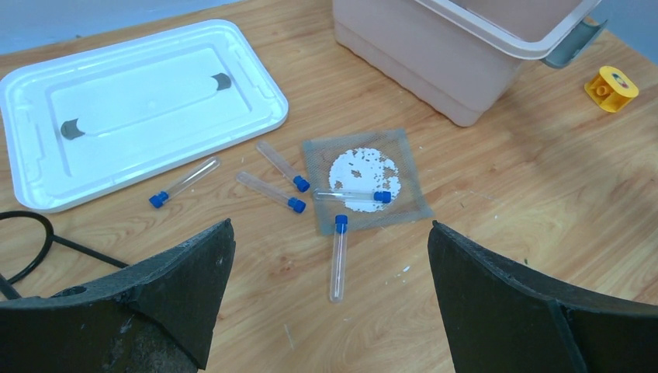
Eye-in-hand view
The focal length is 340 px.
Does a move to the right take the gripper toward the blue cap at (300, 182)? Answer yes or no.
No.

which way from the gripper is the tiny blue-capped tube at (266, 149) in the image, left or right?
Left.

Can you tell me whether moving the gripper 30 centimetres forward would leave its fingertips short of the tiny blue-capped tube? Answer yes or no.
No.

